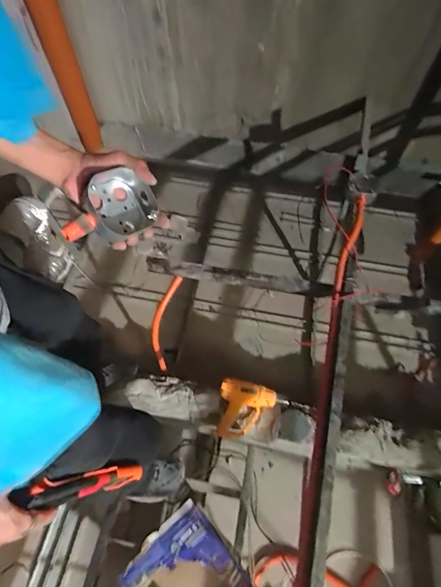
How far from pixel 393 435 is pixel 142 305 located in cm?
130.2

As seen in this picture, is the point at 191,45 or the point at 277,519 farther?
the point at 191,45

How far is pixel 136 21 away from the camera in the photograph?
139.9cm

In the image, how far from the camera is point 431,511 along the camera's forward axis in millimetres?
1236

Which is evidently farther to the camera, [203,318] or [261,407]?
[203,318]

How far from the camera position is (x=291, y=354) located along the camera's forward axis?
5.487 feet

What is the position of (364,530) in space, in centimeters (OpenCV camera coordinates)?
(54.5, 90.0, 124.7)

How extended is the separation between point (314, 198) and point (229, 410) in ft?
5.189

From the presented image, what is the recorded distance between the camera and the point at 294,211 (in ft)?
7.377

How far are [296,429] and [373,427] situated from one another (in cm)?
29.0

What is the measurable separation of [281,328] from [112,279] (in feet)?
3.249

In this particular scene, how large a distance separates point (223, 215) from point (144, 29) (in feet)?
3.765

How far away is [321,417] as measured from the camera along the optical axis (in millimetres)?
764

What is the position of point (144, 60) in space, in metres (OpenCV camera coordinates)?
(-0.352, -1.073, 1.510)

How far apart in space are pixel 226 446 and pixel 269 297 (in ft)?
2.849

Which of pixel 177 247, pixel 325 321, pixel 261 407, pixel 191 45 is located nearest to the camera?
pixel 261 407

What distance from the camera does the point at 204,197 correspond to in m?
2.520

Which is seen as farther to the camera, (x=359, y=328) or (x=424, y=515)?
(x=359, y=328)

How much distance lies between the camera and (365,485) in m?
1.296

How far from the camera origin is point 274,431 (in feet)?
3.861

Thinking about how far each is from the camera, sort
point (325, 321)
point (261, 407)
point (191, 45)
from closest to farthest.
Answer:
point (261, 407) < point (191, 45) < point (325, 321)

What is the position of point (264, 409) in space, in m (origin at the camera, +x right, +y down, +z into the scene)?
(0.165, 0.431, 1.223)

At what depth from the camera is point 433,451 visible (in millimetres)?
1210
